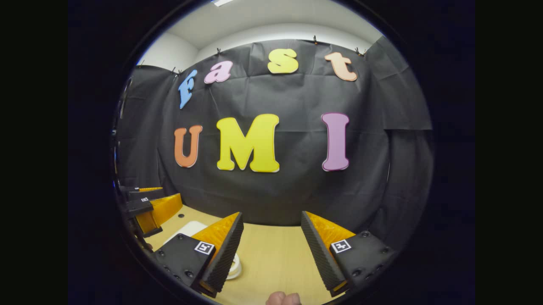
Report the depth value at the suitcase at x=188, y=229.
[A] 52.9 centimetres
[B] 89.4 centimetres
[A]

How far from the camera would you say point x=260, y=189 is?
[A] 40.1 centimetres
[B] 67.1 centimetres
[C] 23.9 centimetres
[B]

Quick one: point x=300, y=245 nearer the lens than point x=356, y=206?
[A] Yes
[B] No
[A]

